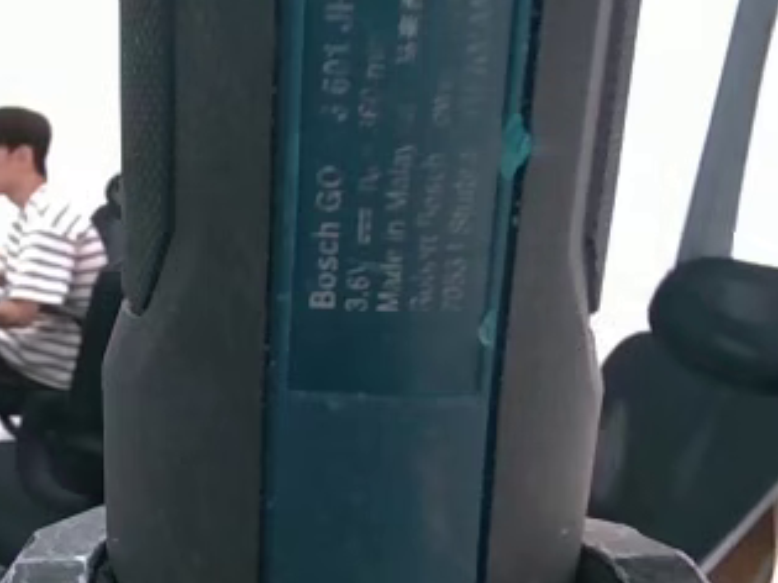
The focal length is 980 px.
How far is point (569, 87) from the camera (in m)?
0.061
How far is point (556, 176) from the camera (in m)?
0.062
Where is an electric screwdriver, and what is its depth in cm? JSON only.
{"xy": [376, 53], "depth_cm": 5.8}
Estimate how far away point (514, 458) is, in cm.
6.6
